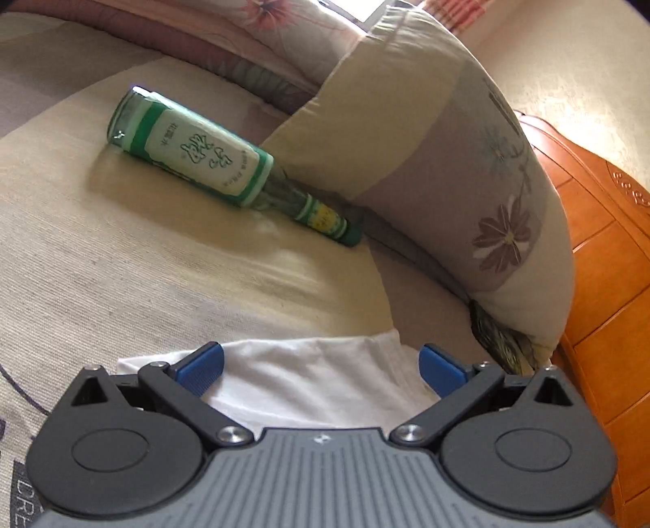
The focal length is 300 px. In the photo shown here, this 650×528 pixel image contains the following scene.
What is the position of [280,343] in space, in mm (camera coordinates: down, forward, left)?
(39, 165, 23)

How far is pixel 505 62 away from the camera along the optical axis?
132.5cm

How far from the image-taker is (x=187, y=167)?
188 mm

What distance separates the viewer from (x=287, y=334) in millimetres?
173

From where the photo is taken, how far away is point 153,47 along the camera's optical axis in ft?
1.058

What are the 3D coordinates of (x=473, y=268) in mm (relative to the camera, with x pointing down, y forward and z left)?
(-7, 346, -190)

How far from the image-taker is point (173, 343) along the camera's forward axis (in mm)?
127

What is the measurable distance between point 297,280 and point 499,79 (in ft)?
6.596

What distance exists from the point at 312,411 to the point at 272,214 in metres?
0.159

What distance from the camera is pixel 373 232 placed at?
0.321m

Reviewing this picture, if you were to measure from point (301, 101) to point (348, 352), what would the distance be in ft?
1.350

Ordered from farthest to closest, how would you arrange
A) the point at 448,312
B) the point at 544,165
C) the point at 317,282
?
the point at 544,165, the point at 448,312, the point at 317,282

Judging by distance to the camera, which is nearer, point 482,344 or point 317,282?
point 317,282

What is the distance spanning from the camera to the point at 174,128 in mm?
171

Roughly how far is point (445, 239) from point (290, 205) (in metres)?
0.185

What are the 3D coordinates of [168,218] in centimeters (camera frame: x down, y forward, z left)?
(-3.5, 17.1, 9.6)

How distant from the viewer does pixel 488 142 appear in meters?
0.283

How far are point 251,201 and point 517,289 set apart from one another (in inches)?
14.81

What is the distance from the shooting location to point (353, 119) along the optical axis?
0.256 meters

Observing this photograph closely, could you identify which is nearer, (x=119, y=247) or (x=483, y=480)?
(x=483, y=480)

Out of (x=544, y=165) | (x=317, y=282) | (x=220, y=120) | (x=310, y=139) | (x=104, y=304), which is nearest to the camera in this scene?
(x=104, y=304)

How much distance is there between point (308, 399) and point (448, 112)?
0.961 feet
